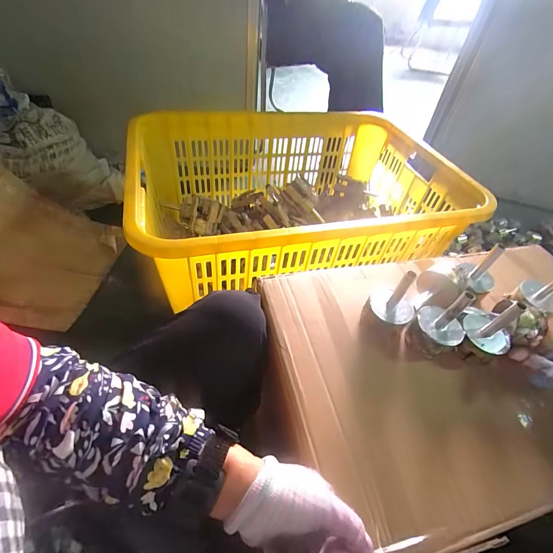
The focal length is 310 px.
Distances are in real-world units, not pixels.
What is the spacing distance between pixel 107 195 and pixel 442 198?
3.583ft

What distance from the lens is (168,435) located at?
0.844 ft

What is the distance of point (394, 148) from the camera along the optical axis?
1.01 m

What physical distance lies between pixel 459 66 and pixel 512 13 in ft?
0.77

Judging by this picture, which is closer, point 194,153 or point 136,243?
point 136,243

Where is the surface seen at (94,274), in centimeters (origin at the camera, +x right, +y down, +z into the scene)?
(-54.0, -0.6, 92.0)

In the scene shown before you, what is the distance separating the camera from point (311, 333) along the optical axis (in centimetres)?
44.6

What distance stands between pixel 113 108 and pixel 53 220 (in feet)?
1.79

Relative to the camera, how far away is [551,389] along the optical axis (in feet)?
1.36

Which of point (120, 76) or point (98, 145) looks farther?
point (98, 145)

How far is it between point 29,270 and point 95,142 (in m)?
0.77

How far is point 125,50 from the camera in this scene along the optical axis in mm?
920

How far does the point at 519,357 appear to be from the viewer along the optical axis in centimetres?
43.2

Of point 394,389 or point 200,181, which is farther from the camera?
point 200,181

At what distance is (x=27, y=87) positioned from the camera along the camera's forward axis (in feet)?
3.66

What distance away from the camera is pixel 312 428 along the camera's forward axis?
0.37 meters

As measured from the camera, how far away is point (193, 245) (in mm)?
516

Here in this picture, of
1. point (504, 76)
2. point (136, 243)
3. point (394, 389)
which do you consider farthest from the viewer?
point (504, 76)

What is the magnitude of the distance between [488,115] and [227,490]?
1757mm

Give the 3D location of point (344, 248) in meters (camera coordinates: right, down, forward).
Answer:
(0.149, -0.061, 0.680)

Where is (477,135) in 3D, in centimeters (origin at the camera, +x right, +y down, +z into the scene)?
(94.7, -66.6, 146.2)

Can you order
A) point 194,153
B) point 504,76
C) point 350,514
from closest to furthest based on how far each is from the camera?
point 350,514 < point 194,153 < point 504,76

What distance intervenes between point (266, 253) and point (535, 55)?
4.634 feet
